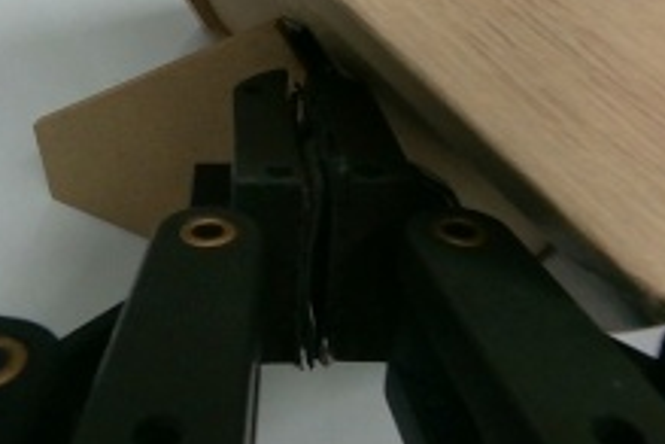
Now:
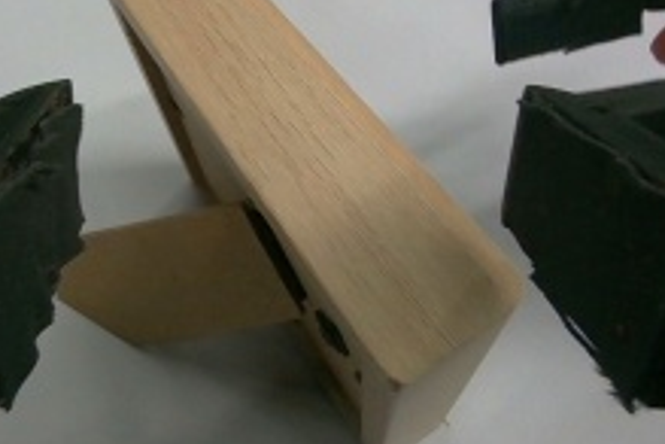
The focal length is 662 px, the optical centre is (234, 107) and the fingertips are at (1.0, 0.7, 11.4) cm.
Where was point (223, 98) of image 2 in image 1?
out of view
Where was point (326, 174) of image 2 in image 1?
out of view
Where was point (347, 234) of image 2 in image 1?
out of view
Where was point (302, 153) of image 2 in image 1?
out of view
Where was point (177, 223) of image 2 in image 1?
[179, 69]
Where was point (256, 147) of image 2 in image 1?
out of view
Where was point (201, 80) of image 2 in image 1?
out of view
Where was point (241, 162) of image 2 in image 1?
out of view
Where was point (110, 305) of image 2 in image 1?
[111, 195]
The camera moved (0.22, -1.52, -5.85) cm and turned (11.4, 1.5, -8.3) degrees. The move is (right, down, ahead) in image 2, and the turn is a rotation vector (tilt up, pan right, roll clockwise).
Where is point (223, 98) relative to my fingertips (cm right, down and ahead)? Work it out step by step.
In image 1: out of view, so can't triangulate
Estimated depth ≈ 13.5 cm
Right of the camera = (x - centre x) · depth / focal length = (223 - 234) · 13.5 / 662 = -0.2 cm
Down from the camera = (y - centre y) · depth / focal length = (98 - 107) · 13.5 / 662 = -0.2 cm
Offset = (right, down, depth) - fingertips = (-0.2, -0.2, 13.5) - (1.0, 0.7, 11.4) = (-1.2, -0.9, 2.1) cm
Between the fingers? no
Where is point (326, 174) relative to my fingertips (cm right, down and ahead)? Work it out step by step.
In image 1: out of view, so can't triangulate
Estimated depth ≈ 12.2 cm
Right of the camera = (x - centre x) · depth / focal length = (326 - 234) · 12.2 / 662 = 1.7 cm
Down from the camera = (y - centre y) · depth / focal length = (174 - 107) · 12.2 / 662 = 1.2 cm
Offset = (right, down, depth) - fingertips = (1.7, 1.2, 12.2) - (1.0, 0.7, 11.4) = (0.7, 0.5, 0.8) cm
Between the fingers? maybe
